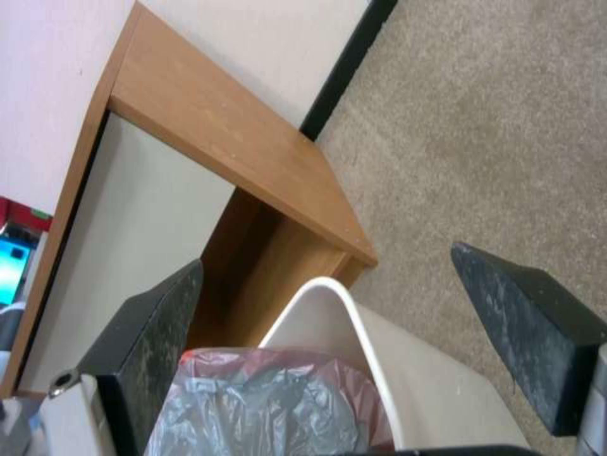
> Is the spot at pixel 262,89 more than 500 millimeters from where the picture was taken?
Yep
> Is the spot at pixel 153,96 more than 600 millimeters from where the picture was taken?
Nope
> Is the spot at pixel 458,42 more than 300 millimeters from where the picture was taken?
Yep
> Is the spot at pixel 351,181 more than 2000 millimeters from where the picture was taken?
Nope
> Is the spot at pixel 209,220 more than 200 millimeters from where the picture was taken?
Yep
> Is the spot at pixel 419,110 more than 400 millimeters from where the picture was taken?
Yep
